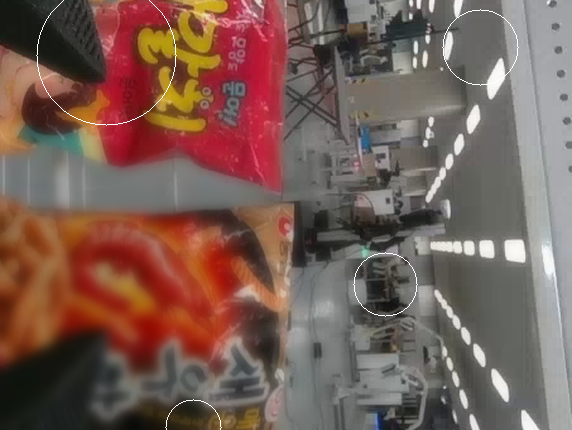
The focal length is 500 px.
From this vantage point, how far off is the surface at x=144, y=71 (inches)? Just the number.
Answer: 13
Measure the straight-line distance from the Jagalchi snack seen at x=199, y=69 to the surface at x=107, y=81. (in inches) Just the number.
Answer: 2
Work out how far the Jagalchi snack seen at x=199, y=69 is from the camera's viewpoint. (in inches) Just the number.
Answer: 13
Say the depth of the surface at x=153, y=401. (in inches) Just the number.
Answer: 12
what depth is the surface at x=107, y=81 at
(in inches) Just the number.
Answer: 12
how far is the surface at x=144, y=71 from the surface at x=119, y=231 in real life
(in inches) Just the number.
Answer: 4
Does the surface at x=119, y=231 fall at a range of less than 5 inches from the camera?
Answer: No.
